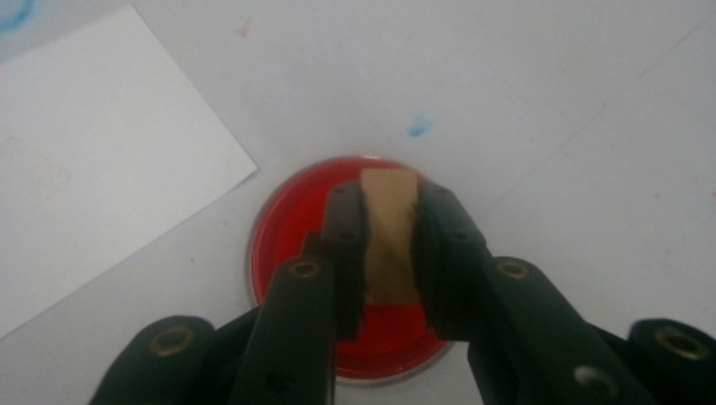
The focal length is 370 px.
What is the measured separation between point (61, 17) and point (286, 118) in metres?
0.116

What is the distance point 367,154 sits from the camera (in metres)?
0.155

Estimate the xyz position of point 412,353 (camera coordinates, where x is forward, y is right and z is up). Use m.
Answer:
(0.115, 0.017, -0.047)

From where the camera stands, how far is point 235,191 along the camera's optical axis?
144mm

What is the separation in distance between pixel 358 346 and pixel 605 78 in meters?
0.177

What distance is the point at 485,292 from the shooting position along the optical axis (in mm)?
70

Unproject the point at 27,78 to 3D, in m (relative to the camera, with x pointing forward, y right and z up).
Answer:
(0.155, -0.140, 0.052)

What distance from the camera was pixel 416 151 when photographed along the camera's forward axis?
0.158 metres

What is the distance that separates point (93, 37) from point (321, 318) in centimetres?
18.0

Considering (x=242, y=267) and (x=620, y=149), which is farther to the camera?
(x=620, y=149)

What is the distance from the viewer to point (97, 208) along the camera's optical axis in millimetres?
137

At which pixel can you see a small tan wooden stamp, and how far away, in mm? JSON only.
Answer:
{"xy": [389, 232], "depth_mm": 98}

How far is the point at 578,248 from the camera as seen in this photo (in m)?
0.148

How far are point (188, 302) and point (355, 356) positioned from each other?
6.2 centimetres

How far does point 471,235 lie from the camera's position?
0.261 feet

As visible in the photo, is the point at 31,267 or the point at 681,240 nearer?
the point at 31,267

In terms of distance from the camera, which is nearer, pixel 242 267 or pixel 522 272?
pixel 522 272

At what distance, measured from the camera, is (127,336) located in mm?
123
